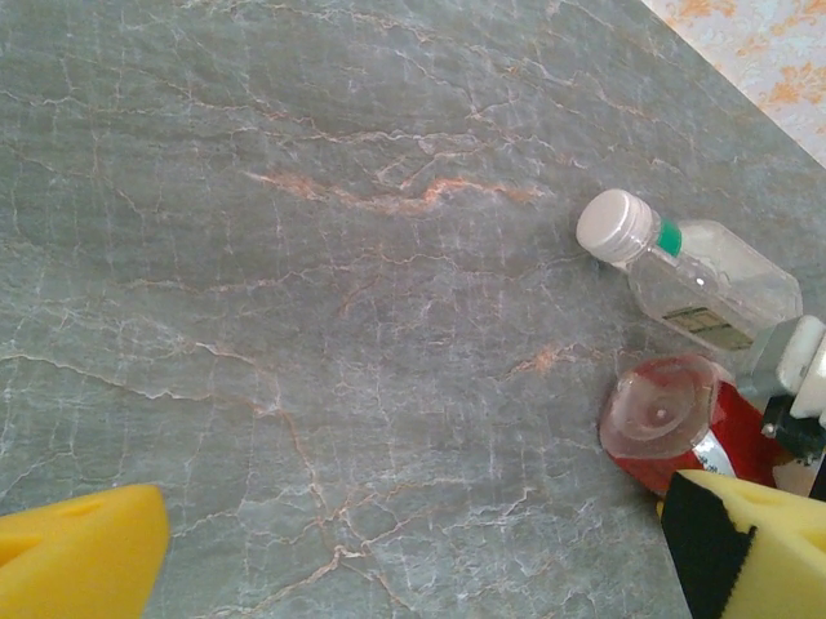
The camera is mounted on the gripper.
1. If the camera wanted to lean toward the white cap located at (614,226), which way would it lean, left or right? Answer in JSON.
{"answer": "right"}
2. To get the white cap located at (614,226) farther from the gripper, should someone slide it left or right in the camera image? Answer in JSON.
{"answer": "right"}
